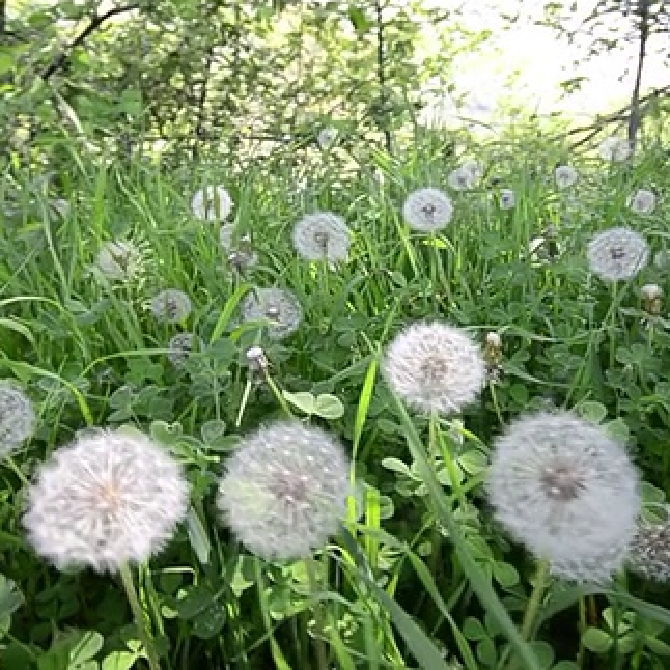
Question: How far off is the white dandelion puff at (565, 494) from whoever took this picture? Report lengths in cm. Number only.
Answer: 26

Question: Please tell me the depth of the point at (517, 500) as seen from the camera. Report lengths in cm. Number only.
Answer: 27

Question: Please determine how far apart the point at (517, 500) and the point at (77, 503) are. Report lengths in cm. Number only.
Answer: 11

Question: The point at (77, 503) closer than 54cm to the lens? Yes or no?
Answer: yes

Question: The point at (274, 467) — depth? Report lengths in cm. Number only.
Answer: 28

